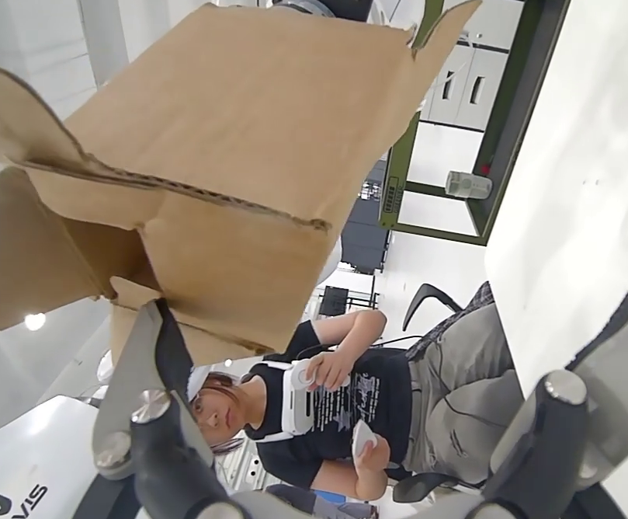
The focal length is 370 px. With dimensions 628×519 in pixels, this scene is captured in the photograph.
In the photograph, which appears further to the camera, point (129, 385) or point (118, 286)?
point (118, 286)

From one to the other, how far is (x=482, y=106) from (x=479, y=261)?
1.232 m

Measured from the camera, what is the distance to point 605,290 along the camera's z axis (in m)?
0.292

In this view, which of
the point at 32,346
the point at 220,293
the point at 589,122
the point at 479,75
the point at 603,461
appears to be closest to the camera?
the point at 603,461

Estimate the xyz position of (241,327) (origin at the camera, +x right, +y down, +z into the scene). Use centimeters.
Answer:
(-2.5, 2.3, 12.8)

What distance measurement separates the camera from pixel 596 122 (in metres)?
0.332

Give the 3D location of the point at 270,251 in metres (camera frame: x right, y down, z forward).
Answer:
(-0.012, -0.002, 0.098)

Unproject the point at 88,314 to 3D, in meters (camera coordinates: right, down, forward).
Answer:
(-2.586, 0.628, 4.530)

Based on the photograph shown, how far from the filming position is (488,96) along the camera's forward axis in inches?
56.58

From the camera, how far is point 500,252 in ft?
1.845

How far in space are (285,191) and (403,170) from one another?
0.991 metres

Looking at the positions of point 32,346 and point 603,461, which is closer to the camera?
point 603,461

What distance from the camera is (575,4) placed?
402 mm

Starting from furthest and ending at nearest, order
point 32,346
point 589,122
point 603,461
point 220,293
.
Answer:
1. point 32,346
2. point 589,122
3. point 220,293
4. point 603,461

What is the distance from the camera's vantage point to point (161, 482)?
6.4 cm

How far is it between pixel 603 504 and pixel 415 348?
96.0 cm

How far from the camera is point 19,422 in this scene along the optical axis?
1.499ft

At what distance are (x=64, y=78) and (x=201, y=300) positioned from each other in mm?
4938

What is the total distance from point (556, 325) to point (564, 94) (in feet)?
0.914

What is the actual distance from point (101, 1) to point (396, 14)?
5.194m

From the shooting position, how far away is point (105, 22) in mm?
4244

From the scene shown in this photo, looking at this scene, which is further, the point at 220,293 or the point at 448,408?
the point at 448,408

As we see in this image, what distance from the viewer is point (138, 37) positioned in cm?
456.6
